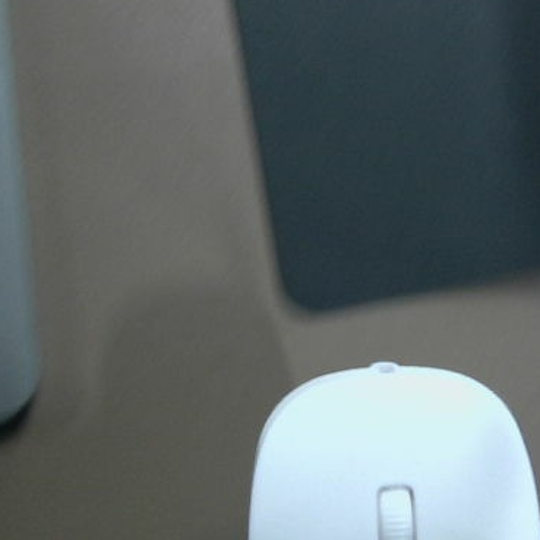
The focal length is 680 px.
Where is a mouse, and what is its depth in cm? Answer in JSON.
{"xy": [390, 496], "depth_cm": 12.6}
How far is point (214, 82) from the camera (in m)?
0.225
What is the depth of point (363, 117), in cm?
23.5
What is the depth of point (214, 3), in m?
0.229
